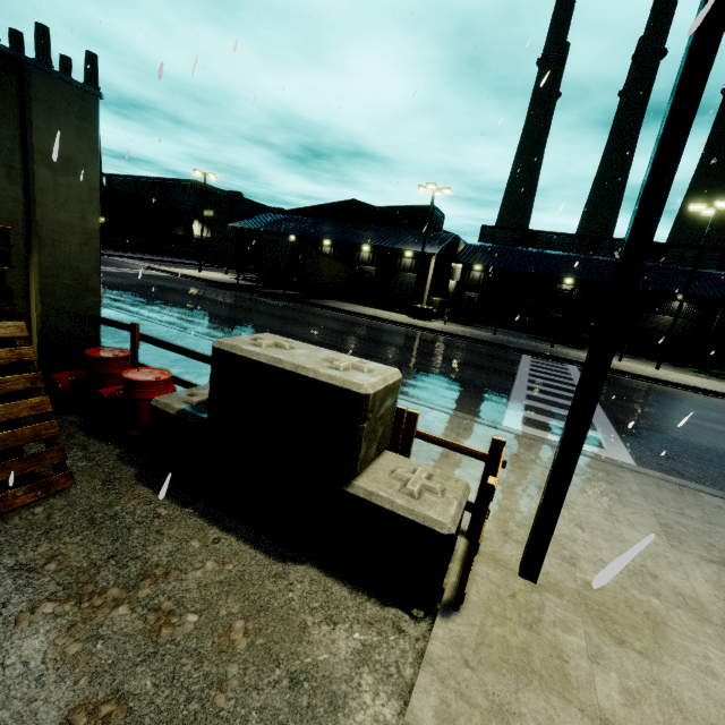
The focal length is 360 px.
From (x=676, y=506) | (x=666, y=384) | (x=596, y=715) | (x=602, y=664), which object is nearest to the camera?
(x=596, y=715)

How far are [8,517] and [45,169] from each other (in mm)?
5106

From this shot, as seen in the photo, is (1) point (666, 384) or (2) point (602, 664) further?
(1) point (666, 384)

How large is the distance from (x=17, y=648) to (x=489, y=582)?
3912 millimetres

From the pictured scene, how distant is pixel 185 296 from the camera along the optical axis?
21.7m

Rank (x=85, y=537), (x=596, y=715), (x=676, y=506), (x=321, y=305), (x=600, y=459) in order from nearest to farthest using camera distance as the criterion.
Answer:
(x=596, y=715) < (x=85, y=537) < (x=676, y=506) < (x=600, y=459) < (x=321, y=305)

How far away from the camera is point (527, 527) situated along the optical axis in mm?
4699

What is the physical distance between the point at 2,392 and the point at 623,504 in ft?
27.3

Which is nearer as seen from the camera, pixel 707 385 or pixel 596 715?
pixel 596 715

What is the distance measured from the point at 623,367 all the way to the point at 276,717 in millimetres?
24825

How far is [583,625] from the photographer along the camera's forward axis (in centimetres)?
337

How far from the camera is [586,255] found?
3838 centimetres

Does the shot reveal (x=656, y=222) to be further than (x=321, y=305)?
No

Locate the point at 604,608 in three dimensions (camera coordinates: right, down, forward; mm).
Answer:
(2408, 2453, 3609)

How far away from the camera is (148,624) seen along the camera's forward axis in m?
2.88

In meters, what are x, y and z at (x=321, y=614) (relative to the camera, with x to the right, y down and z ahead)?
(-0.37, 2.23, 3.21)

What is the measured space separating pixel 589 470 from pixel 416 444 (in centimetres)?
327

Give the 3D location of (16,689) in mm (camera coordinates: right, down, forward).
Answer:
(-2243, 2118, 2350)

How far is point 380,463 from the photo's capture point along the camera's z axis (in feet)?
13.0

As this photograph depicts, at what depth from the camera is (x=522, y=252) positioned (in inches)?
1503

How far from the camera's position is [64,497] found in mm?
4047

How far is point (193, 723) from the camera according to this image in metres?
2.33

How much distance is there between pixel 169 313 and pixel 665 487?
17.3m
